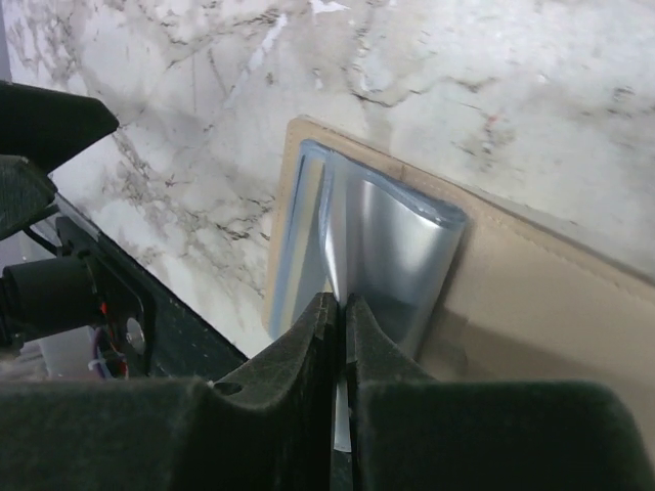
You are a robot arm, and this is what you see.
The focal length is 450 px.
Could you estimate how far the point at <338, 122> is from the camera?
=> 17 centimetres
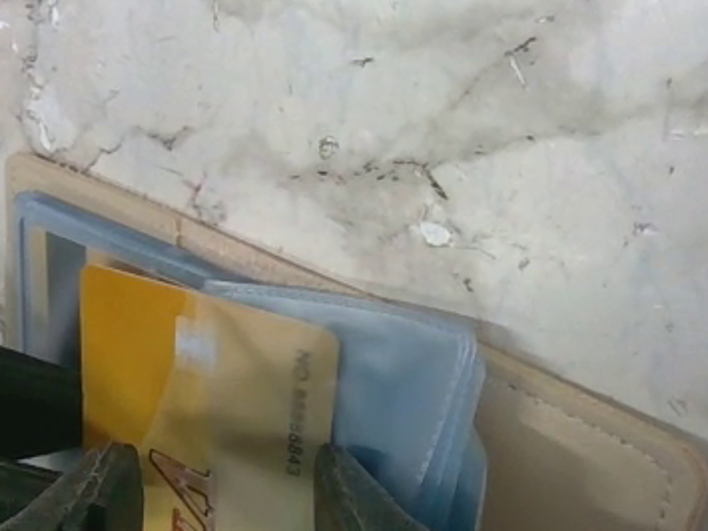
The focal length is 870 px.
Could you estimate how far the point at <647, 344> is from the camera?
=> 11 centimetres
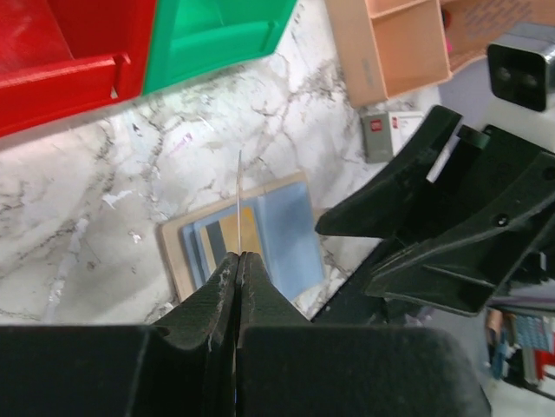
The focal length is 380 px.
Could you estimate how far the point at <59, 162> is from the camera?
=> 19 centimetres
